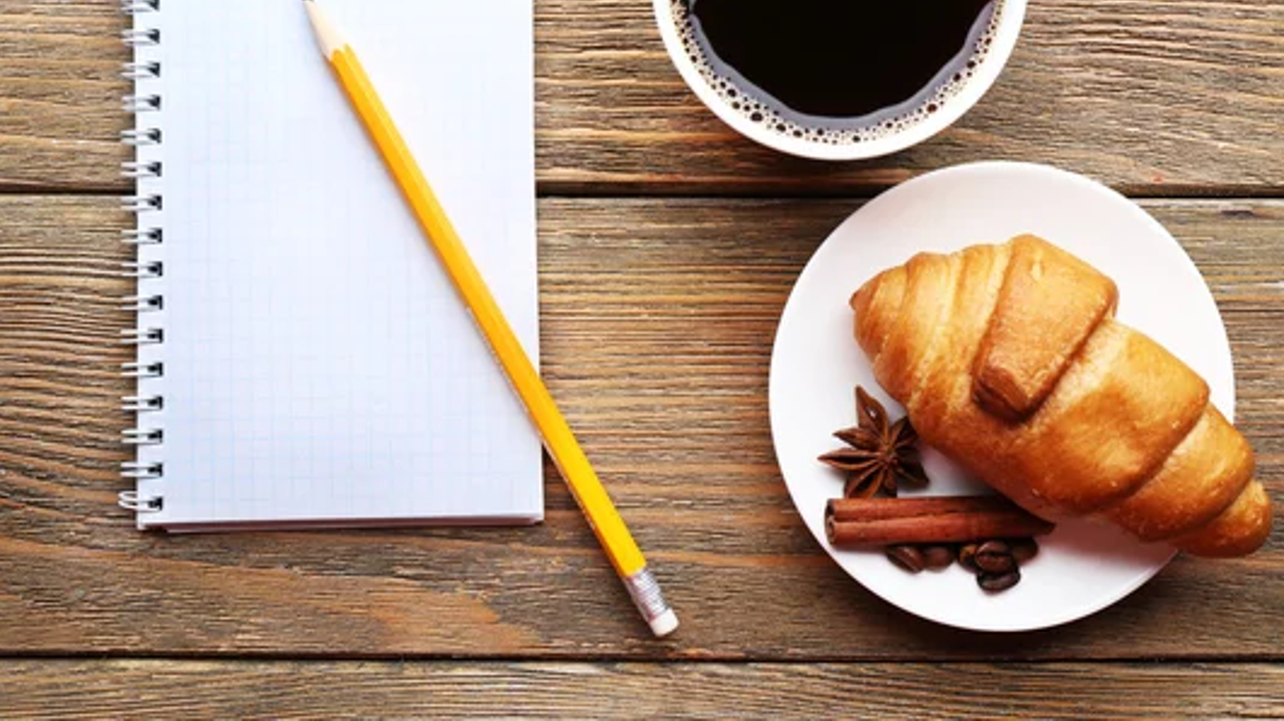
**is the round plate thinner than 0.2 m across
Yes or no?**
Yes.

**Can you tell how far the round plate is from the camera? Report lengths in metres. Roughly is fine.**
0.49 m.

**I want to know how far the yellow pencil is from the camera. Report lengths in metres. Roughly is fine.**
0.50 m.

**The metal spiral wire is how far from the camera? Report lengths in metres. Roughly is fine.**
0.51 m.

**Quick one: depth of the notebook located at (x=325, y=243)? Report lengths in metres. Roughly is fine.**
0.51 m.

